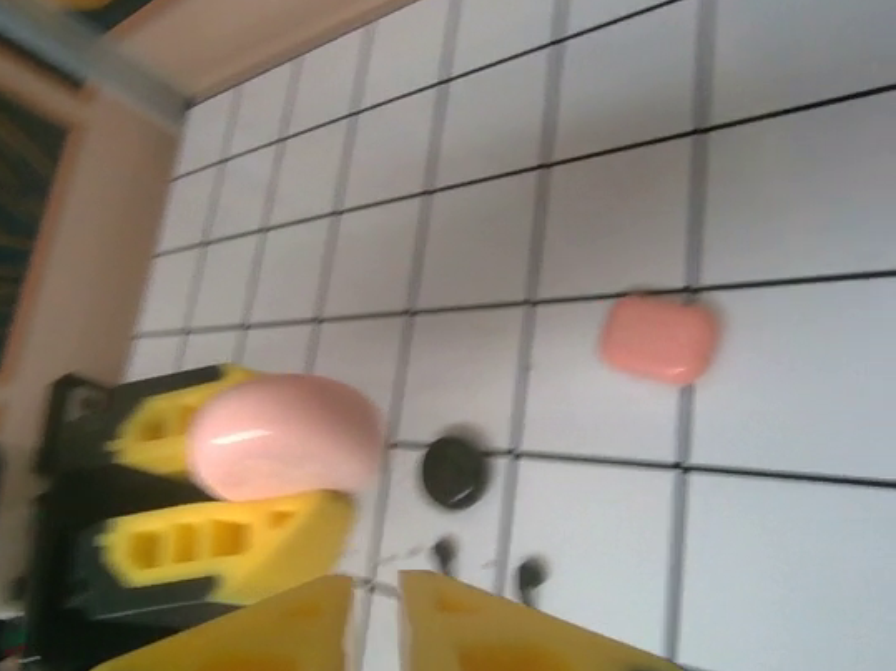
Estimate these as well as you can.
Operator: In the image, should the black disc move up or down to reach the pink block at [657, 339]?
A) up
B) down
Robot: A) up
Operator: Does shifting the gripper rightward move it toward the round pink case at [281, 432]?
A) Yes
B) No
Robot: B) No
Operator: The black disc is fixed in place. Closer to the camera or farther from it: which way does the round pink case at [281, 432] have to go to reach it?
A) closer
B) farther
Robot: B) farther
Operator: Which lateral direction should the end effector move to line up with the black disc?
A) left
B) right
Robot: B) right
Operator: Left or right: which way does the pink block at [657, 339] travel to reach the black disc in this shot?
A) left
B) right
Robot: A) left
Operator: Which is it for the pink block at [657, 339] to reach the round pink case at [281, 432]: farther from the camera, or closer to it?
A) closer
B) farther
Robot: A) closer
